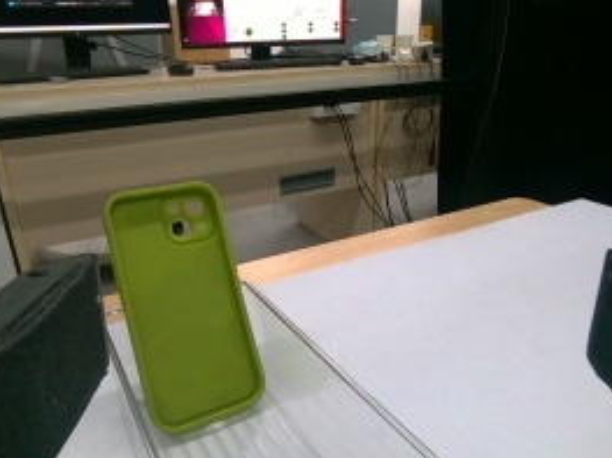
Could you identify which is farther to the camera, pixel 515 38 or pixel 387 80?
pixel 387 80

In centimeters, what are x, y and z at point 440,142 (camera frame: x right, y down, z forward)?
(44.9, -28.7, 170.0)

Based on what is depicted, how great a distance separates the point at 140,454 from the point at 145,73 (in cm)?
146.8

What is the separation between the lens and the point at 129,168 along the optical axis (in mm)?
1423

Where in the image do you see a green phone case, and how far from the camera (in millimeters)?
[184,303], 328 millimeters

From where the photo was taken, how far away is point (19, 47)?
1825 millimetres

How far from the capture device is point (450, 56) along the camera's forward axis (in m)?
1.56

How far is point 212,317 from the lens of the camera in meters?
0.33

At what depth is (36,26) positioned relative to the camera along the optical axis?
5.064 ft

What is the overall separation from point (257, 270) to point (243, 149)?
1.04m

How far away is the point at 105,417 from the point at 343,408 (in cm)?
15.9

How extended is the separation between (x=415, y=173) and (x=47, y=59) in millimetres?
1436

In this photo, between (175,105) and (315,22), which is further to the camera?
(315,22)

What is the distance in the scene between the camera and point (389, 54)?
75.57 inches

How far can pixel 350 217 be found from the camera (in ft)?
6.45

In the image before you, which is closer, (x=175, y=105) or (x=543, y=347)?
(x=543, y=347)

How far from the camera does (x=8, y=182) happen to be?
127.8 cm

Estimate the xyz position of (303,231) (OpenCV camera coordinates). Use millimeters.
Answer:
(-13, 12, 2317)
